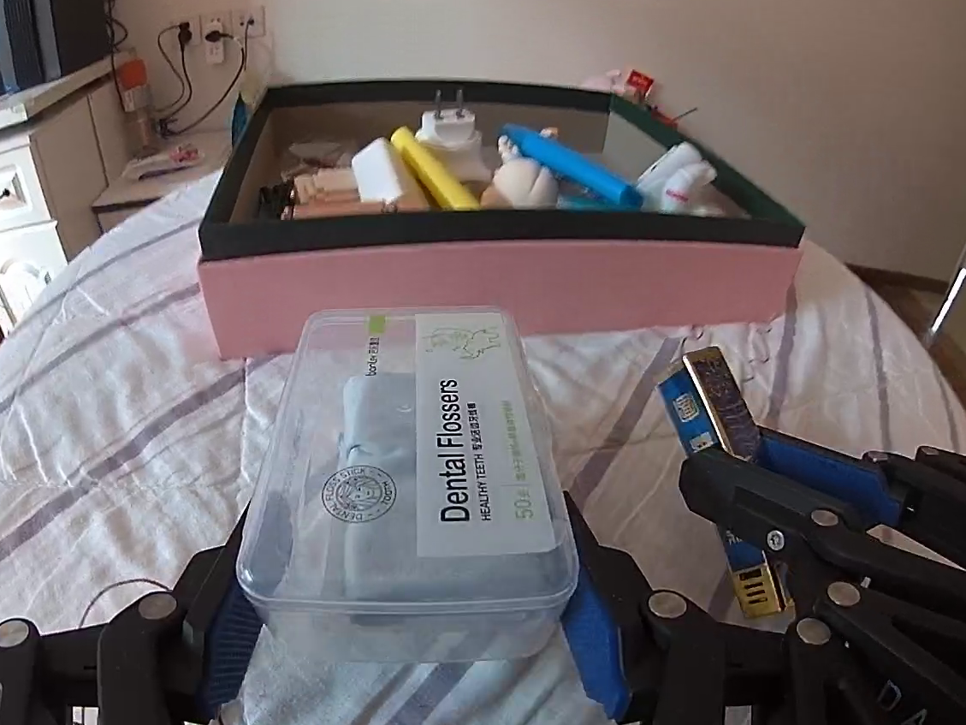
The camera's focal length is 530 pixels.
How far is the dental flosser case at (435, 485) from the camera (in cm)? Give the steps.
True span ≈ 5.8 cm
Edge pixels: (254, 490), (557, 483)
Apparent span = √((557 − 254)² + (490 − 483)²) = 303 px
Depth = focal length × true span ÷ apparent span = 530 × 5.8 ÷ 303 = 10.1 cm
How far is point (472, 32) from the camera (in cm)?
116.4
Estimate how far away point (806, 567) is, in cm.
8.1
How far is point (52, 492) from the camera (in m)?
0.150
